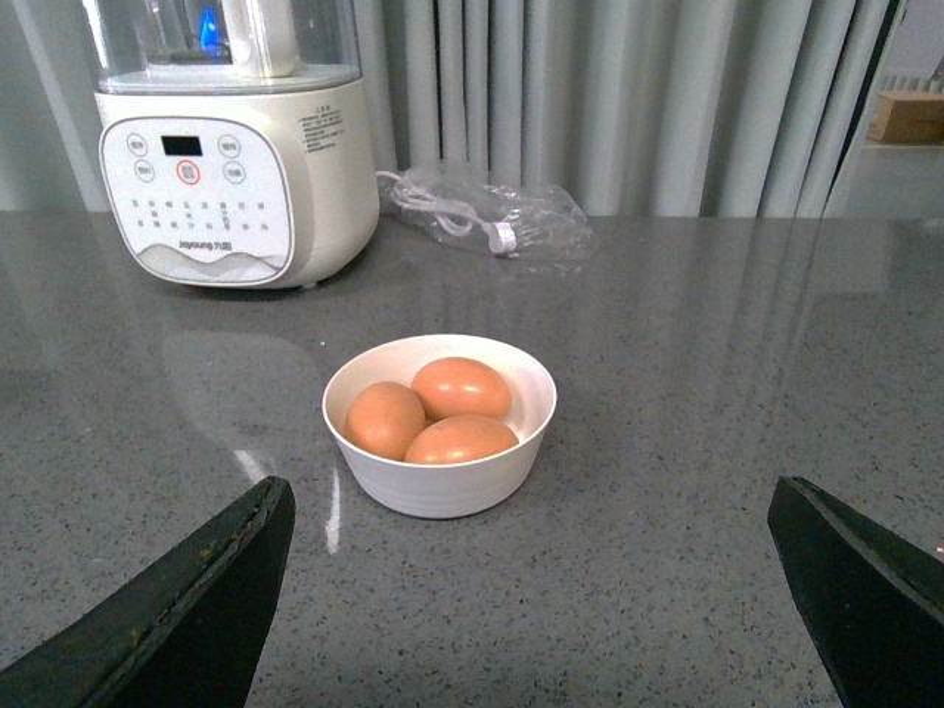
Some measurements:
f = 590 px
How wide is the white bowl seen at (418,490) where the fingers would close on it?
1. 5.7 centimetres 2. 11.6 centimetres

2

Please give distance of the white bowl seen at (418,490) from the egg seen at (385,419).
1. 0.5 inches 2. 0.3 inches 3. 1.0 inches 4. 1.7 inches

4

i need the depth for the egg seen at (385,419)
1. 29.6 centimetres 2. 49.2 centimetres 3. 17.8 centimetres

1

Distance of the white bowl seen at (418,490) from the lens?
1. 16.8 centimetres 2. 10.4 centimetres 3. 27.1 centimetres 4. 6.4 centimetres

3

